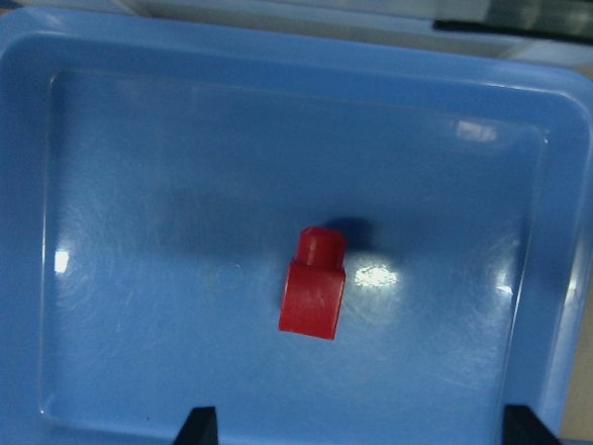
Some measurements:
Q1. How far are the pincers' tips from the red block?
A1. About 0.098 meters

